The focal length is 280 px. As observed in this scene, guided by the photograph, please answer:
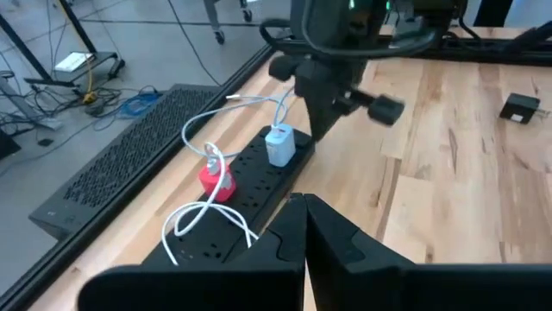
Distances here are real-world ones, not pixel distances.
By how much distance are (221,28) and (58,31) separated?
2.040 metres

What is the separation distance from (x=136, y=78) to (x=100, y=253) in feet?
8.058

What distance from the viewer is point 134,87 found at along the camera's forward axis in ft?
7.608

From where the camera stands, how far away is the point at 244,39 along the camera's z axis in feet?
8.876

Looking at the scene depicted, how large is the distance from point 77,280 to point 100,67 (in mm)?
2889

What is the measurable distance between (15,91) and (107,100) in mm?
603

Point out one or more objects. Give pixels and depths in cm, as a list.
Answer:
- red charger (216, 180): 35.4 cm

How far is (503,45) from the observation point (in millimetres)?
552

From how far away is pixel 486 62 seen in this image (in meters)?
0.558

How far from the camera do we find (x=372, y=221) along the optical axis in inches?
13.71

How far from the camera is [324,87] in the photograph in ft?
1.033

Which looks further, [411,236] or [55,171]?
[55,171]

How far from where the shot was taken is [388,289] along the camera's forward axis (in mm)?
41

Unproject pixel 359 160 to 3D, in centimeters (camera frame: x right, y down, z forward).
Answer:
(12.3, 0.3, 42.4)

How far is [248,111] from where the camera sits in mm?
559

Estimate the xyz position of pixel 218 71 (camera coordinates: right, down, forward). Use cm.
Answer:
(-49.2, -71.7, 230.7)

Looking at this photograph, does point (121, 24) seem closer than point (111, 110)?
No

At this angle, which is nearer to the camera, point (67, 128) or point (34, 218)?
point (34, 218)
